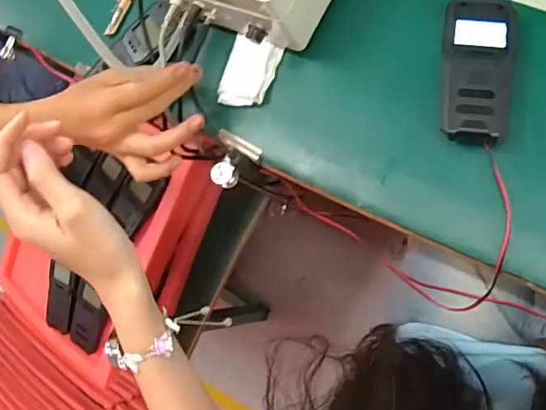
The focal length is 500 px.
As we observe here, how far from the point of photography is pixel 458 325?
514 millimetres

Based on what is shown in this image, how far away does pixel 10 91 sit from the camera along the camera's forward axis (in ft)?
2.80

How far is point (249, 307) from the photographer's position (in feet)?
3.69

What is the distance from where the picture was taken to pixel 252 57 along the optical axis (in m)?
0.46

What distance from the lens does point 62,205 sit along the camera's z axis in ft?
0.93

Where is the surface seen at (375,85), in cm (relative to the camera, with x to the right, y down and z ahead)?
(8.8, -10.4, 42.2)

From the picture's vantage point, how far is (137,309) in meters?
0.32

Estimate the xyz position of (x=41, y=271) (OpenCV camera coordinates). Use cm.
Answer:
(-37.1, 10.4, 72.7)

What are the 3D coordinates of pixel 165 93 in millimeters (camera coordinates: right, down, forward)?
(-97, -93, 424)

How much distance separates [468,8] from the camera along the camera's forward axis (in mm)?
378

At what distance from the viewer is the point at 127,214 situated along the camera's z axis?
696 mm

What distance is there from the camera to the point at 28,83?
2.799 feet
